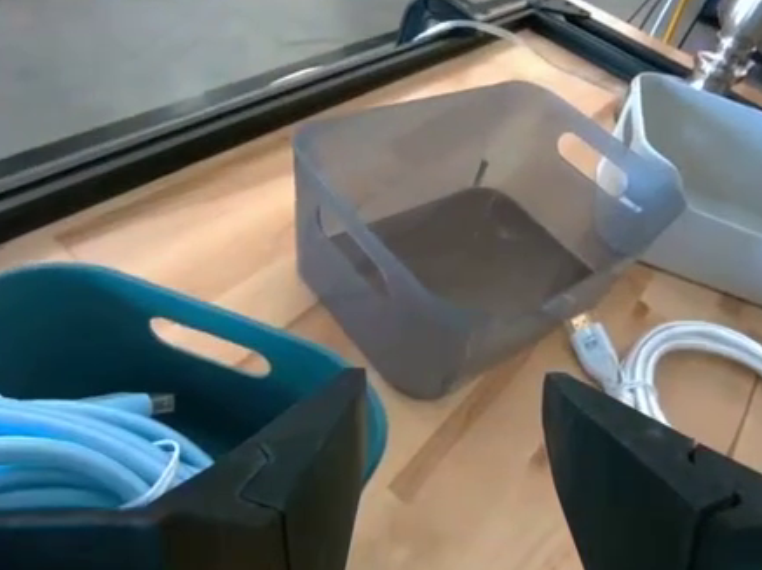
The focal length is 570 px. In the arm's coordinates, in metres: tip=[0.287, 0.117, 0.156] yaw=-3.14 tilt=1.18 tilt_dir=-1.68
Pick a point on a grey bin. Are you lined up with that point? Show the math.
Grey bin: at (471, 239)
Where the gripper would land if lowered straight down: below the image
Error right in the image ≈ 0.070 m
Error up in the image ≈ 0.241 m
Image right, in the arm's axes = (cos(yaw), sin(yaw)) = (cos(-3.14), sin(-3.14)) = (-1.000, -0.002)
Image up, in the arm's axes = (-sin(yaw), cos(yaw)) = (0.002, -1.000)
Move = error right × image right + error up × image up = 0.070 × (-1.000, -0.002) + 0.241 × (0.002, -1.000) = (-0.070, -0.241) m
New position = tip + move = (0.287, 0.117) + (-0.070, -0.241) = (0.217, -0.124) m
Distance to move = √((-0.070)² + (-0.241)²) = 0.251 m
Lined up (within 0.02 m)? 0.251 ≥ 0.02, so no
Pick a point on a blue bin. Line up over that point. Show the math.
Blue bin: at (103, 354)
Where the gripper would land if lowered straight down: below the image
Error right in the image ≈ -0.102 m
Error up in the image ≈ 0.075 m
Image right, in the arm's axes = (cos(yaw), sin(yaw)) = (cos(-3.14), sin(-3.14)) = (-1.000, -0.002)
Image up, in the arm's axes = (-sin(yaw), cos(yaw)) = (0.002, -1.000)
Move = error right × image right + error up × image up = -0.102 × (-1.000, -0.002) + 0.075 × (0.002, -1.000) = (0.102, -0.075) m
New position = tip + move = (0.287, 0.117) + (0.102, -0.075) = (0.389, 0.042) m
Distance to move = √(0.102² + (-0.075)²) = 0.127 m
Lined up to begin with (within 0.02 m)? 0.127 ≥ 0.02, so no
